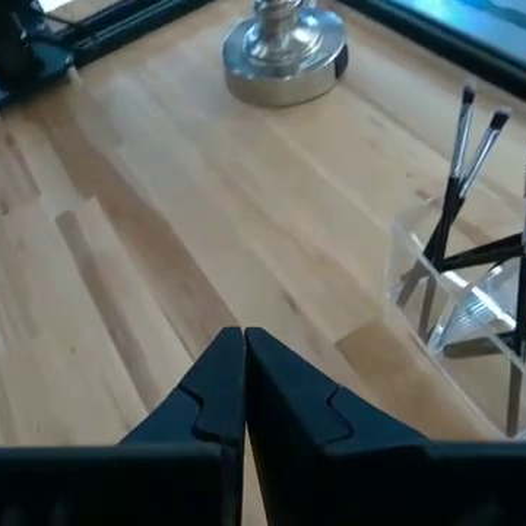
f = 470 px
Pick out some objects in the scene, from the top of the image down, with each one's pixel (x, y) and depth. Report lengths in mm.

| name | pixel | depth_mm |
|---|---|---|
| silver metal lamp base | [300, 63] | 451 |
| black makeup brush | [450, 205] | 276 |

